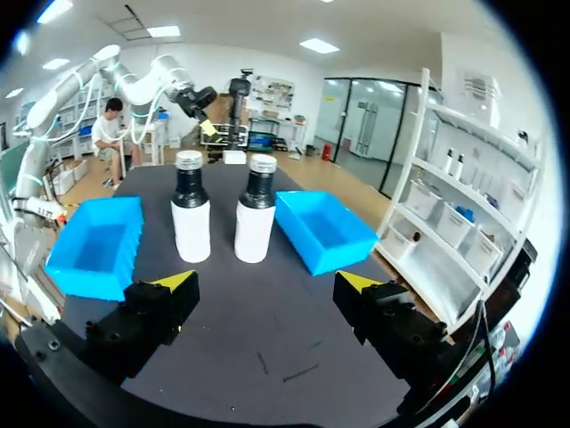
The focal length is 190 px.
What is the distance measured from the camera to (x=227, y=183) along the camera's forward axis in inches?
25.28

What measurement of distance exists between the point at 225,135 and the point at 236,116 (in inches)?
40.15

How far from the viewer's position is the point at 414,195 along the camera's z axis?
3.884ft

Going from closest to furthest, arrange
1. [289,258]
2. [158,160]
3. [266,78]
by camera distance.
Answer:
[289,258] → [158,160] → [266,78]

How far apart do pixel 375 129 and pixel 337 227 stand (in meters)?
3.688

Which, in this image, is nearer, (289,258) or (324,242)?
(289,258)

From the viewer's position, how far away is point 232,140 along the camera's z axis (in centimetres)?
254.9

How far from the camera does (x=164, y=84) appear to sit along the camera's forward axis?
15.97 inches

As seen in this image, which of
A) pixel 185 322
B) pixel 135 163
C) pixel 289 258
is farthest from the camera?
pixel 135 163

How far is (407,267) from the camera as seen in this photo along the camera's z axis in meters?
1.236

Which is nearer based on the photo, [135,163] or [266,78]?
[135,163]

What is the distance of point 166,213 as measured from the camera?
42.6 centimetres

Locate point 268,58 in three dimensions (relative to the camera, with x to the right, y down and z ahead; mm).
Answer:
(-151, -3638, 3489)

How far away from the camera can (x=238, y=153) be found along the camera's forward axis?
2.596 m

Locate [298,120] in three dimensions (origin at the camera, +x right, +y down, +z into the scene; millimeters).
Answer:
(641, -2351, 4630)

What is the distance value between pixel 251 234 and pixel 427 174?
6.212 feet

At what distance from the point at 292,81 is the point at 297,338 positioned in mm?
5137

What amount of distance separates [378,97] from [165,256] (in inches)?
166.52

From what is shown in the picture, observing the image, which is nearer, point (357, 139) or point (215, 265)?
point (215, 265)

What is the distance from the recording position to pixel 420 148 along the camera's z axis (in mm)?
1562

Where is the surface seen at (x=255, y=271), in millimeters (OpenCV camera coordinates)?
(-37, 117, 338)

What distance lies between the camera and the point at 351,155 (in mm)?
3942

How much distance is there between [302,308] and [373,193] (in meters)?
3.487
